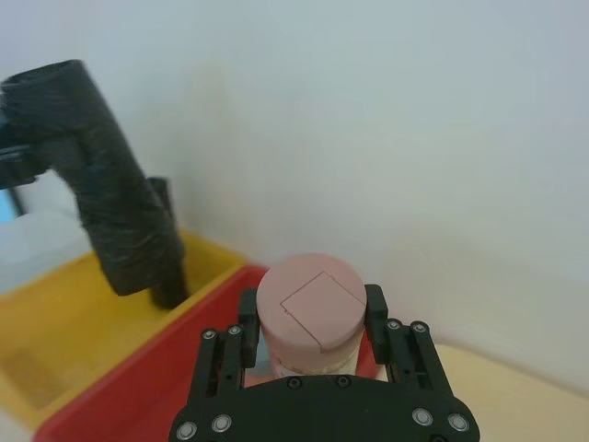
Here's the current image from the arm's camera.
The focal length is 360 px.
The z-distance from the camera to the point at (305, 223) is 35.9 cm.
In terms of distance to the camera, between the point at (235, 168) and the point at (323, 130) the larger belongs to the point at (235, 168).
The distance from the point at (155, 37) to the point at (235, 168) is 15.6 cm.
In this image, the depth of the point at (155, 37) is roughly 36.8 cm.
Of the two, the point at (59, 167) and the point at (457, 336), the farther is the point at (457, 336).
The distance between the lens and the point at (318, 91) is 28.8 cm.
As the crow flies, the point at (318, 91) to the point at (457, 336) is 23.5 cm.
